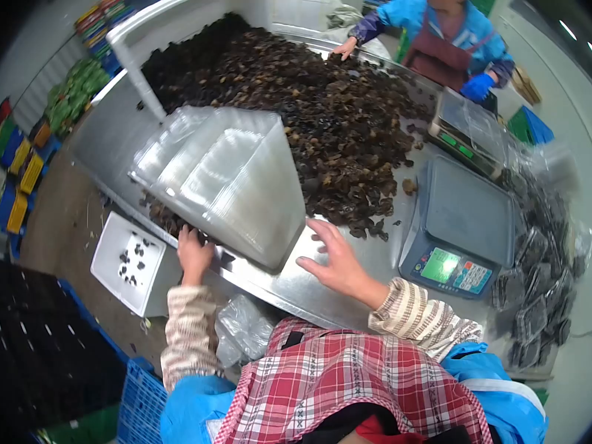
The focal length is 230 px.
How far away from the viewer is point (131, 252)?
1.295 meters

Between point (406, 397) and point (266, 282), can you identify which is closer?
point (406, 397)

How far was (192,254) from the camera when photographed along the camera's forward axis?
0.453m

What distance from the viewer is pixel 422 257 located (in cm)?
50.5

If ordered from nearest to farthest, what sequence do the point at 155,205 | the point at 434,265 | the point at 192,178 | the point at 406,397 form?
the point at 406,397 → the point at 192,178 → the point at 434,265 → the point at 155,205

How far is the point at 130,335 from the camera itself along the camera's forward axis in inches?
45.44

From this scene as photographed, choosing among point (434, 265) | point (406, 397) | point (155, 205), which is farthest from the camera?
point (155, 205)

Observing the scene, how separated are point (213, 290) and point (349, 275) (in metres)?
1.223

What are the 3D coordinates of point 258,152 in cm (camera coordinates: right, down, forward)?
(-5.0, -9.1, 28.8)

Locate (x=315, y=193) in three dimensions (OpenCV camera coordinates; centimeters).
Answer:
(5.0, -7.1, 56.4)

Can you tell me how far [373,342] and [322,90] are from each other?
72.6 cm

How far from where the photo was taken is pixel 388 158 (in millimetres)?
640

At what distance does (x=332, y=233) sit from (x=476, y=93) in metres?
0.776

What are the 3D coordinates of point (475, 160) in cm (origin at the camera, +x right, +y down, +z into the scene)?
(65.4, -22.6, 61.8)

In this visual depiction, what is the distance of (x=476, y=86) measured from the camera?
506mm

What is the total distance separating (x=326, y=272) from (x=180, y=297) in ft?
0.921

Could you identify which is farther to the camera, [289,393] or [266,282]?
[266,282]

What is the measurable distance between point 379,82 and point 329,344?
35.78 inches

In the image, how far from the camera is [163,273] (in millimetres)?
1030

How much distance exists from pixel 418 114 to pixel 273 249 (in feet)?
2.481

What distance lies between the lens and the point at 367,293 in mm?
337

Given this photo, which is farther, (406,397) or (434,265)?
(434,265)

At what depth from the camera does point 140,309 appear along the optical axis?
961mm
